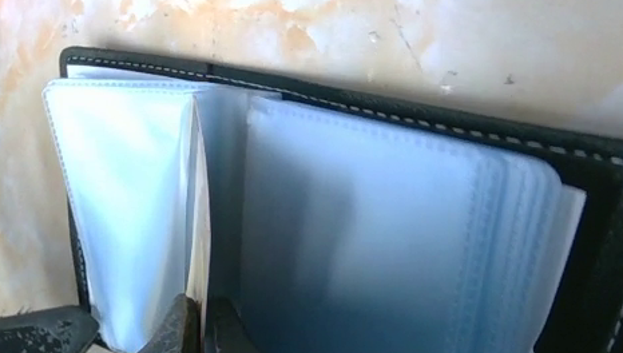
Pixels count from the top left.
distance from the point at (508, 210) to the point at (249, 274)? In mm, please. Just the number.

65

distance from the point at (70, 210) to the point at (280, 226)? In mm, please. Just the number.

97

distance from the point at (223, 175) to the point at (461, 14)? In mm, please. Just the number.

63

